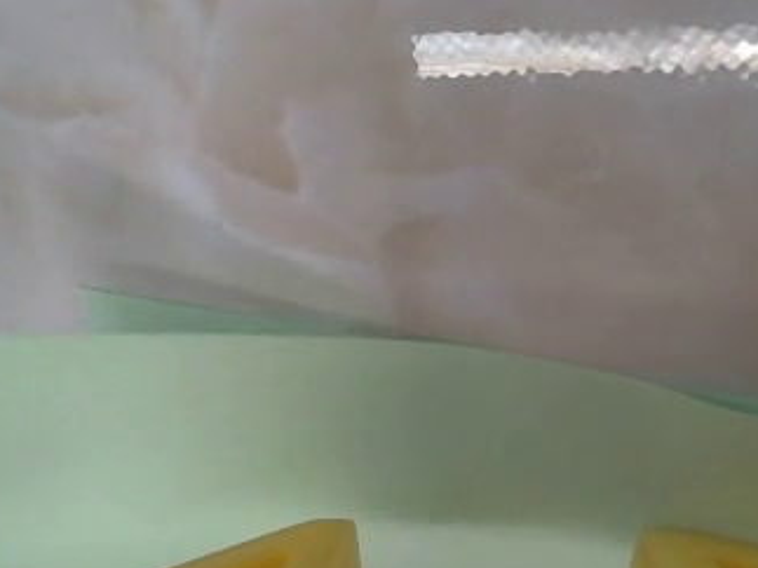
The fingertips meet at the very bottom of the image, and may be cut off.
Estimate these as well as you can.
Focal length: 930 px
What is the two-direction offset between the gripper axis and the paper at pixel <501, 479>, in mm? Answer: left 1 and up 7
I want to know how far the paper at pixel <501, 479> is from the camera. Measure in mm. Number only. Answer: 94
